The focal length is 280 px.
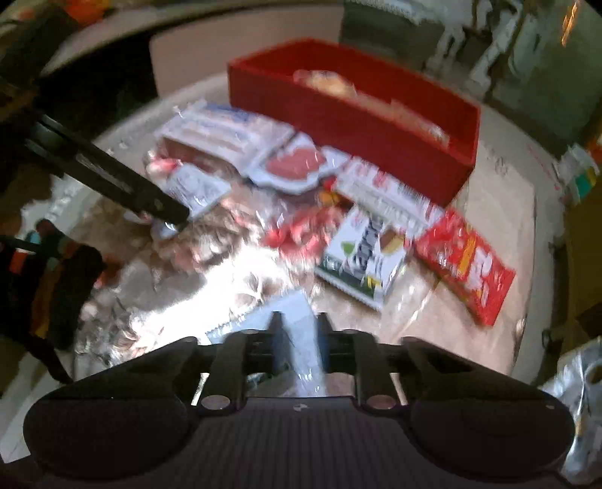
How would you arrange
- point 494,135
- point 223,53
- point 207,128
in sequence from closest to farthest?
point 207,128
point 223,53
point 494,135

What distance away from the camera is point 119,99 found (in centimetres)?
34.9

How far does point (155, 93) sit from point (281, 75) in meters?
0.207

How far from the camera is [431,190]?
250 mm

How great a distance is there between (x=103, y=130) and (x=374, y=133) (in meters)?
0.398

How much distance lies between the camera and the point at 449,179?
226mm

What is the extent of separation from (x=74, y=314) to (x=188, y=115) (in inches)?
10.01

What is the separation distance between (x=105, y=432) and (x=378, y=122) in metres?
0.273

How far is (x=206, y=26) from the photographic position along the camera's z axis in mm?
324

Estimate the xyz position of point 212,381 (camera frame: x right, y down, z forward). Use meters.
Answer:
(-0.023, 0.033, 0.064)

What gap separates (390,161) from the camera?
0.256 metres

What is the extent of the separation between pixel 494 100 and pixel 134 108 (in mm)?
1950

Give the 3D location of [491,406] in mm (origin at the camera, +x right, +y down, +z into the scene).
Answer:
(43, 34, 46)

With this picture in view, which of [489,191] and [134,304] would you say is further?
[489,191]

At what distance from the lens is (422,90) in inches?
12.99

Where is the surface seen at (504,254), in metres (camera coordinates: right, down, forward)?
(0.237, 0.000, 0.264)

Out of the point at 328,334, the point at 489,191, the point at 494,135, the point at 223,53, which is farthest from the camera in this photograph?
the point at 494,135

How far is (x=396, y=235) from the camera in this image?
23.2 cm

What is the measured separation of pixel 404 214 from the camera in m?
0.247

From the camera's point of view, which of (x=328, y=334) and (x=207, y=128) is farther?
(x=207, y=128)

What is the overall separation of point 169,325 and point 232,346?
0.132 meters

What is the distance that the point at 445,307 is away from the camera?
22.4 cm

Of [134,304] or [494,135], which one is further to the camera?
[494,135]
